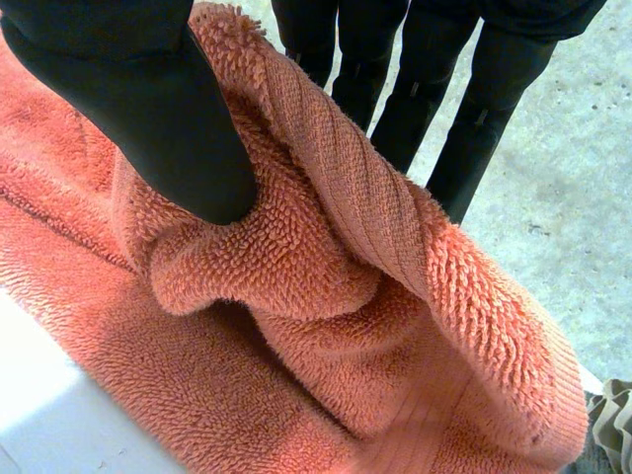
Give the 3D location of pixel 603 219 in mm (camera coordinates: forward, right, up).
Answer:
(509, 385, 19)

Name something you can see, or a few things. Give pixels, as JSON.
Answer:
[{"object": "towel", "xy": [297, 327]}]

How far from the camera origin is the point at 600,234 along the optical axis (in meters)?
0.51

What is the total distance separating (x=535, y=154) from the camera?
1.705 feet

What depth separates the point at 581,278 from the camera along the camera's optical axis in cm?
53.8

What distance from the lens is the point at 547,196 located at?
0.53 m

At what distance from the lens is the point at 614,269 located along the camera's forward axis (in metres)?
0.52

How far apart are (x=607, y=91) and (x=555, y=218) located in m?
0.17

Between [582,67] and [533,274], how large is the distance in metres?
0.28

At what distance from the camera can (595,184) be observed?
0.50 m

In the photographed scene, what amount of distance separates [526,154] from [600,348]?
299 mm

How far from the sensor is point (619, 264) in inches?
20.30

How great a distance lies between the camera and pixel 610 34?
1.518 feet

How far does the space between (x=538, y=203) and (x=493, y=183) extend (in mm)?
66

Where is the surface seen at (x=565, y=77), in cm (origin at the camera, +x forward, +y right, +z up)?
(48.8, 32.1, 19.8)
